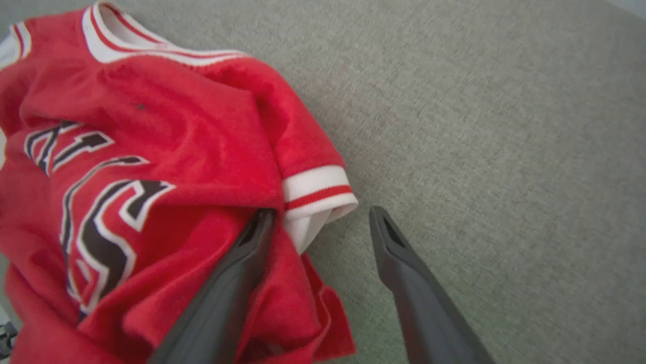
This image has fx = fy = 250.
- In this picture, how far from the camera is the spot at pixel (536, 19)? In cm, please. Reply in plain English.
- In this image, the depth of the spot at pixel (536, 19) is roughly 17 cm.
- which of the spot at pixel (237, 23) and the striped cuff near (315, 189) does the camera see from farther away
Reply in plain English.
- Given the spot at pixel (237, 23) and the striped cuff near (315, 189), the farther one from the lens is the spot at pixel (237, 23).
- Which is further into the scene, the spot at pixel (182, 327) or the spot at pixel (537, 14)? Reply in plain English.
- In this photo, of the spot at pixel (182, 327) and the spot at pixel (537, 14), the more distant one is the spot at pixel (537, 14).
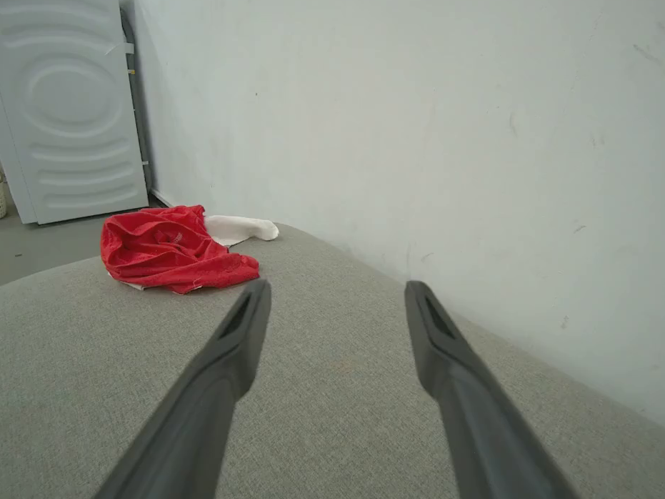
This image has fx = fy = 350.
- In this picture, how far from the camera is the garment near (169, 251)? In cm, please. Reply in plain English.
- In this image, the depth of the garment near (169, 251) is roughly 45 cm.
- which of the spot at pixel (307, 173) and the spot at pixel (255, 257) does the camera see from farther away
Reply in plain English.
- Given the spot at pixel (307, 173) and the spot at pixel (255, 257), the farther one from the lens is the spot at pixel (307, 173).
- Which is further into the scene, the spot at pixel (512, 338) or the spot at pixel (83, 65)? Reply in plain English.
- In this photo, of the spot at pixel (512, 338) and the spot at pixel (83, 65), the more distant one is the spot at pixel (83, 65).
